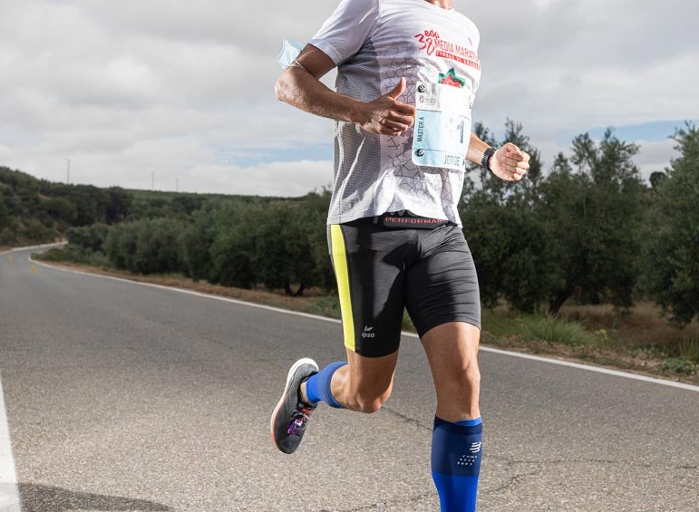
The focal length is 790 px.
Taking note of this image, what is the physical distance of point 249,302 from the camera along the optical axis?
56.2 ft

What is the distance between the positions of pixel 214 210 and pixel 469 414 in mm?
54933

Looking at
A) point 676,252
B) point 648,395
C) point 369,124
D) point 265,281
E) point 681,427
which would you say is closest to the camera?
point 369,124

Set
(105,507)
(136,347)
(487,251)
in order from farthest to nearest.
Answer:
(487,251) > (136,347) > (105,507)

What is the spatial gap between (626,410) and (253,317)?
26.6 ft

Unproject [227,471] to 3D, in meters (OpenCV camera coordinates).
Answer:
(-0.61, 1.08, 3.98)

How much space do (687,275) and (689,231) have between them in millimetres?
817

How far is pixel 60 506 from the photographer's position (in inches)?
136

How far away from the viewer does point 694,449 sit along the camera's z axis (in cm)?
449

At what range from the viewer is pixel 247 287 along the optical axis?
42160 millimetres

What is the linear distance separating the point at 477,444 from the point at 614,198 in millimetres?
23778

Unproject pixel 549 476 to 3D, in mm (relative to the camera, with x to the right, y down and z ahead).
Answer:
(1003, 1101, 3922)

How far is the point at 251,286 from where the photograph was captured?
42.3 meters

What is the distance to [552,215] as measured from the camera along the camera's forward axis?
79.8 feet

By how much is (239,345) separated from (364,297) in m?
6.58

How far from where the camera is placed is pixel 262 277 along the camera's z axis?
131ft

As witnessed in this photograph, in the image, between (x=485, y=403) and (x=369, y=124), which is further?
(x=485, y=403)

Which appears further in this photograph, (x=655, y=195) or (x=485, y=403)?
(x=655, y=195)

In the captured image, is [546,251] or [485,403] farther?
[546,251]

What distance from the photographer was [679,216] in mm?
14543

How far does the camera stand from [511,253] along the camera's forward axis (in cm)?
2134

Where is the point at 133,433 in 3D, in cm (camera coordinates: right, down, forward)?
(-130, 107, 480)

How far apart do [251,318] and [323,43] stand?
10.3 meters
